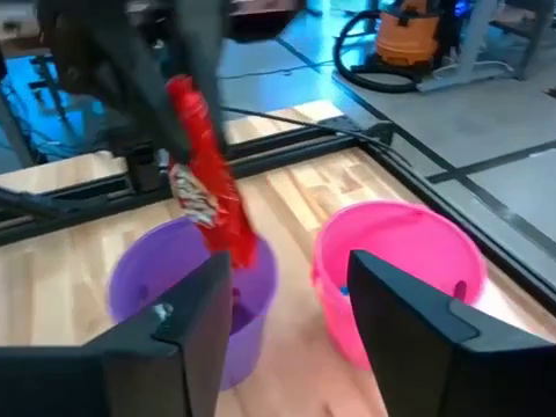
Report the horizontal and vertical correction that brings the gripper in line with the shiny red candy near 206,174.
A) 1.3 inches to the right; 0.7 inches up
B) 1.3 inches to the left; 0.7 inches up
B) 1.3 inches to the left; 0.7 inches up
